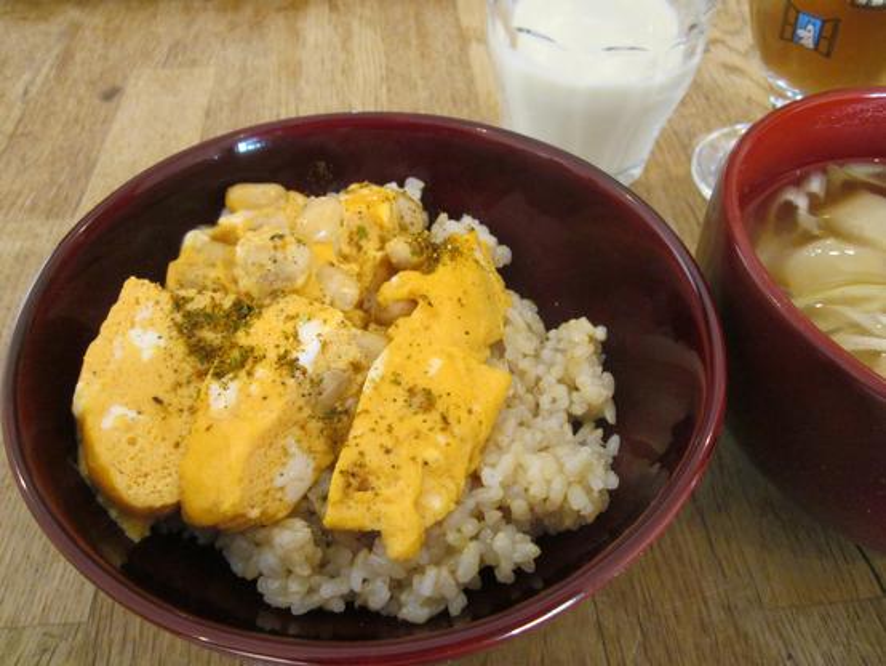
1.9 inches of clearance, enough for the sliced omelette at (426,401)? (yes/no) -> yes
What's the camera depth reading for the drink glass base at (714,156) in inches? -> about 14.9 inches
What depth does the camera see the sliced omelette at (426,401) at in inches? -> about 10.0 inches
